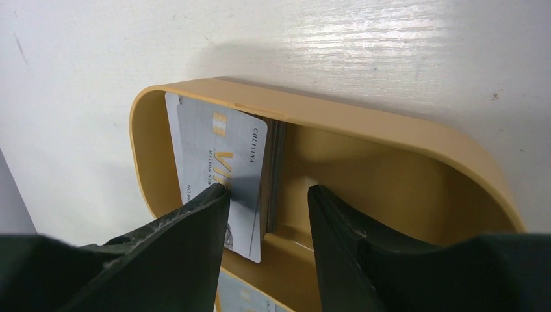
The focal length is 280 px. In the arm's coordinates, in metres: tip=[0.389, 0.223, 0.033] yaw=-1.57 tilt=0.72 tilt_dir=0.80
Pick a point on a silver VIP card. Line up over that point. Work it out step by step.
Silver VIP card: at (221, 136)
Where the gripper would land: (268, 189)
Offset right in the image ≈ -0.022 m
Offset up in the image ≈ 0.028 m
Image right, in the arm's axes = (cos(yaw), sin(yaw)) = (cos(-1.57), sin(-1.57)) = (0.001, -1.000)
Image up, in the arm's axes = (-sin(yaw), cos(yaw)) = (1.000, 0.001)
Move = offset right × image right + offset up × image up = -0.022 × (0.001, -1.000) + 0.028 × (1.000, 0.001) = (0.028, 0.022) m
New position = tip + move = (0.389, 0.223) + (0.028, 0.022) = (0.417, 0.245) m
Length of the move = √(0.028² + 0.022²) = 0.036 m
Lined up before the move (within 0.02 m)? 0.036 ≥ 0.02, so no
